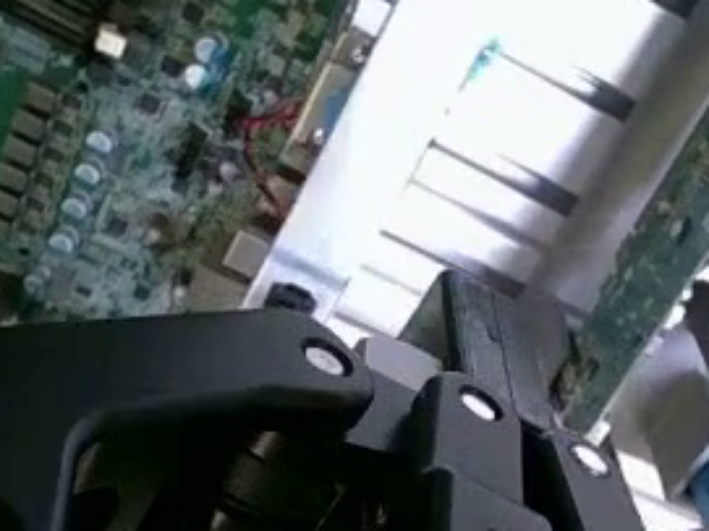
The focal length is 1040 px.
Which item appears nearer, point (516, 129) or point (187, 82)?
point (187, 82)

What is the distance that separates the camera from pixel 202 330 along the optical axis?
10.5 cm

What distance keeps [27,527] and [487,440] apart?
0.053 meters

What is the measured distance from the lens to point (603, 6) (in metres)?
0.343

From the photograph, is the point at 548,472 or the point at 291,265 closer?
the point at 548,472

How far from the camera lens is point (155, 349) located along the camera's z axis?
0.321 ft

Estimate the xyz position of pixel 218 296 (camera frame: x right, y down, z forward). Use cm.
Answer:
(-4.4, 1.1, 34.5)

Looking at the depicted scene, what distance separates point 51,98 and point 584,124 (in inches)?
6.96

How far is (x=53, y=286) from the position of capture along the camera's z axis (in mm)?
381

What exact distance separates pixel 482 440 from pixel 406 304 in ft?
0.946

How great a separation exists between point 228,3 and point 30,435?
0.883 feet

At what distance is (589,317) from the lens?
0.355 m

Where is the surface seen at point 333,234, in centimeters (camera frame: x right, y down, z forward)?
(-0.4, -0.6, 20.0)

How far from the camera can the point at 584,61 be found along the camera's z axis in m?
0.352

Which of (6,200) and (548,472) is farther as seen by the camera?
(6,200)

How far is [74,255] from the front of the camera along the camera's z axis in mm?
375

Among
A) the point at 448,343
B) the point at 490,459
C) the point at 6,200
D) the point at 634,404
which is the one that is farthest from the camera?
the point at 634,404

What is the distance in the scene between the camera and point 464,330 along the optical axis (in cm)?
14.4

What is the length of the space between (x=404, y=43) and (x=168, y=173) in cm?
18.9

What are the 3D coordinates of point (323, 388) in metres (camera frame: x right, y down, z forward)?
(-0.003, 0.013, 0.106)

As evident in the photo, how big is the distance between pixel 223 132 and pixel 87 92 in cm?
4.5

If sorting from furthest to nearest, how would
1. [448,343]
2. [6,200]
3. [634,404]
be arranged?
1. [634,404]
2. [6,200]
3. [448,343]

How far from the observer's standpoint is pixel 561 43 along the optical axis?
13.77 inches
